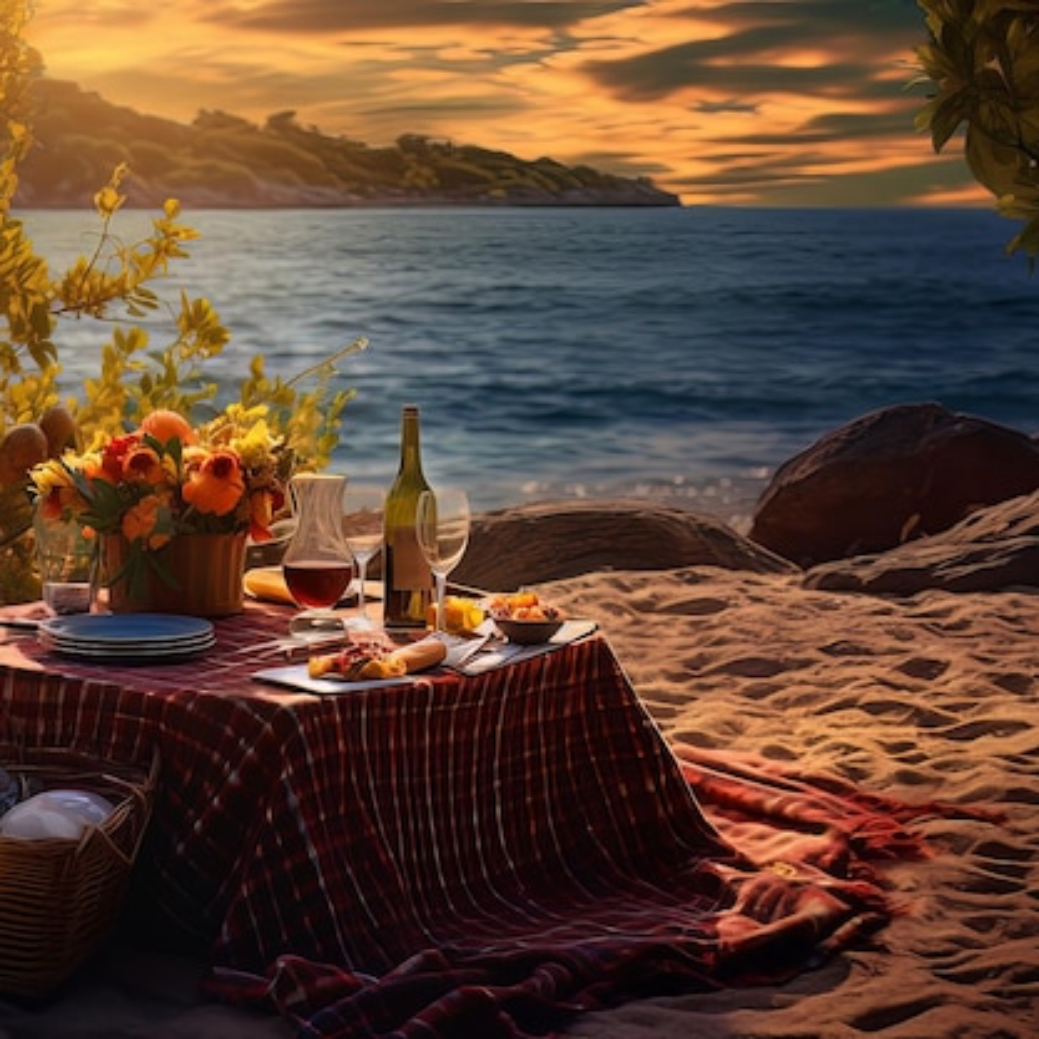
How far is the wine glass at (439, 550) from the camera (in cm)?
419.1
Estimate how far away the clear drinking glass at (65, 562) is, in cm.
441.0
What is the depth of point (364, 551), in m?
4.363
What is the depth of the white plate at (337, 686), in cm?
382.6
